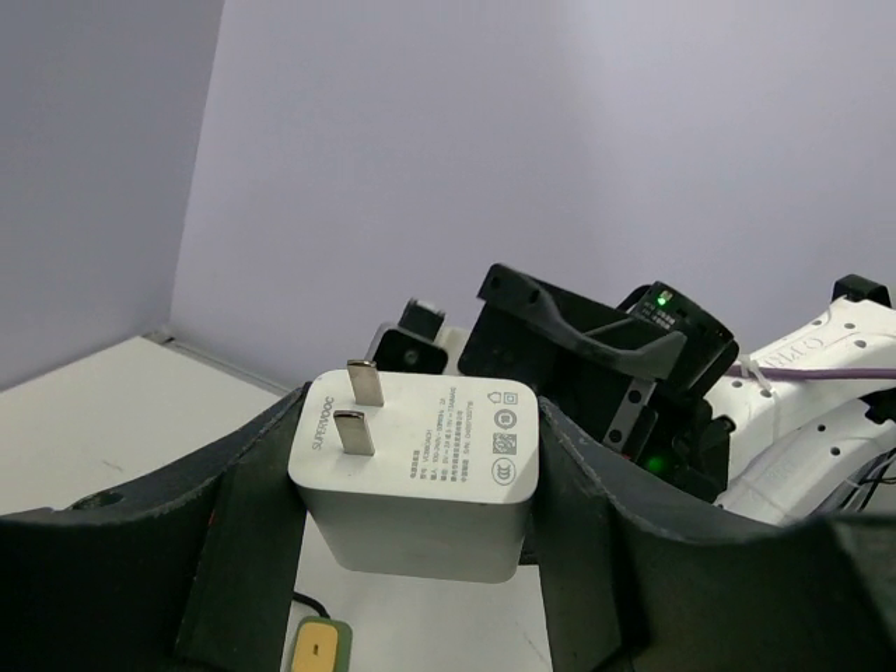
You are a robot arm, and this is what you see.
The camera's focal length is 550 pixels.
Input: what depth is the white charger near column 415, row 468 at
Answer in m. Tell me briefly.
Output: About 0.113 meters from the camera.
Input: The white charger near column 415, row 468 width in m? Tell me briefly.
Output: Roughly 0.051 meters.
